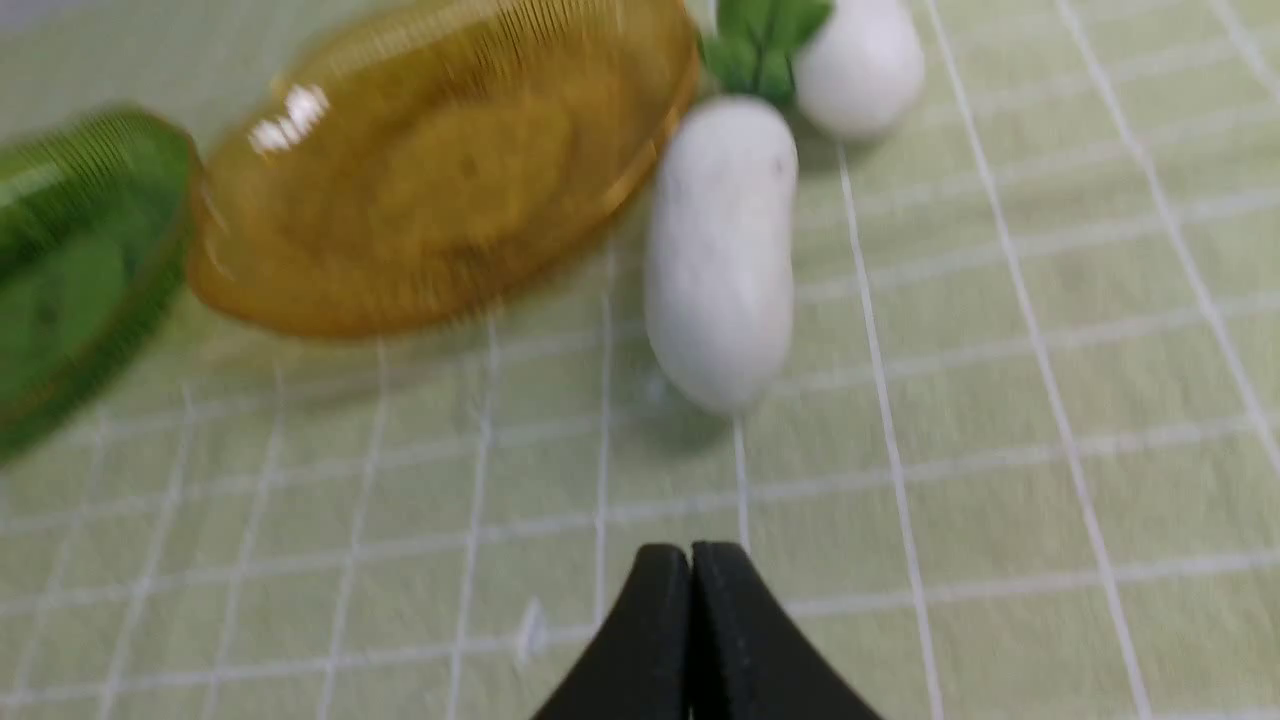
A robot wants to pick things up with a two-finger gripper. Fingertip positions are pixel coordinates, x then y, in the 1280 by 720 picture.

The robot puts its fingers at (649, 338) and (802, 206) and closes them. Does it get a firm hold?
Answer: No

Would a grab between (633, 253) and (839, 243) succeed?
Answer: Yes

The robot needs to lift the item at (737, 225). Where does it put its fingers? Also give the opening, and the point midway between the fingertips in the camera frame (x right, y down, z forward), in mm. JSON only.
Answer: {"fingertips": [[631, 280], [831, 260]], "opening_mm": 71, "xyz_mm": [23, -36, 312]}

